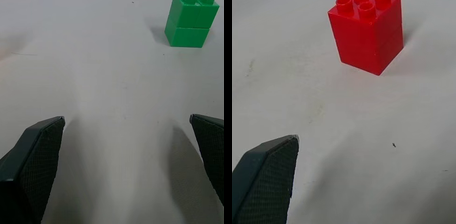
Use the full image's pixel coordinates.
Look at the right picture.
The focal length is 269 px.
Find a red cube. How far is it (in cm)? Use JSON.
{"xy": [367, 28], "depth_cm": 14.8}
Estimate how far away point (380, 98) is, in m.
0.16
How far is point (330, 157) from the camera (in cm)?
13.7
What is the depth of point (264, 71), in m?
0.19
